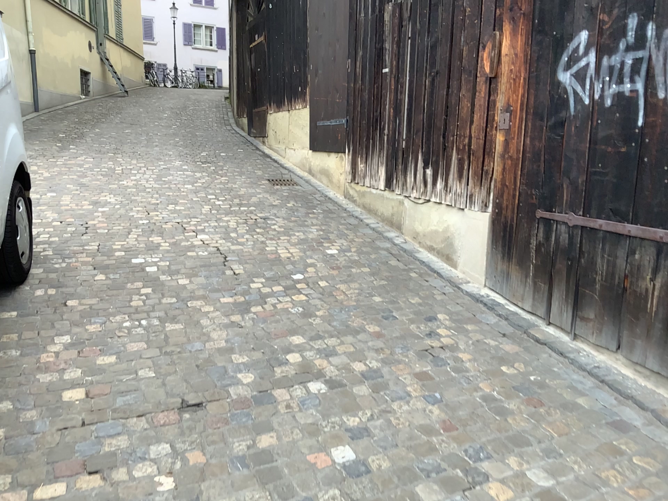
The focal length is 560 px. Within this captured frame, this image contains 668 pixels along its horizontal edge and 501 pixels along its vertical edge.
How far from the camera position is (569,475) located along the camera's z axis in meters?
2.12

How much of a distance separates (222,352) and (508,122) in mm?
2338

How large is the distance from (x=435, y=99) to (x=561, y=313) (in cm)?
211

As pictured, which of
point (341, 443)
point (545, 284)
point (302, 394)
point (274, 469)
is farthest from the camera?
point (545, 284)

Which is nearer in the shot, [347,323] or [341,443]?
[341,443]

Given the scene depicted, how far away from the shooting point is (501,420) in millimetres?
2447

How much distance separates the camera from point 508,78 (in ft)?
11.9

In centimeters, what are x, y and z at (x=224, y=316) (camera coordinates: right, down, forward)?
(-64, 40, 343)

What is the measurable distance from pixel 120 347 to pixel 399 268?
2.31 m

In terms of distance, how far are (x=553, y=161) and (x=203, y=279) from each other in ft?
8.04

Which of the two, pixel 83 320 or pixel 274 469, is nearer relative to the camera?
pixel 274 469

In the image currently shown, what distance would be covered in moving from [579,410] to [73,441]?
2181 mm

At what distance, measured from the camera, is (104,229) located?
194 inches

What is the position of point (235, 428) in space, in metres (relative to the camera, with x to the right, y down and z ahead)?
(-0.39, 0.74, 2.32)

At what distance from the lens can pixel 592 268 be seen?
9.94 feet

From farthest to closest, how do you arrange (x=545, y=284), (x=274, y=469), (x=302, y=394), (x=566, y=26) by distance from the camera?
1. (x=545, y=284)
2. (x=566, y=26)
3. (x=302, y=394)
4. (x=274, y=469)

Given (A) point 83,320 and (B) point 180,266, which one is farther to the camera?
(B) point 180,266

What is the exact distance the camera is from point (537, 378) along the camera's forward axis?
2.82 metres

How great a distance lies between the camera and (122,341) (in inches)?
118

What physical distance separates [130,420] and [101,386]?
0.33m

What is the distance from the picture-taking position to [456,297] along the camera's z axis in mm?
3914

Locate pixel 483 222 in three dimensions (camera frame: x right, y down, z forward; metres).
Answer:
(1.12, -0.21, 4.03)

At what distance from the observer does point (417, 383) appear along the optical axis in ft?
8.95
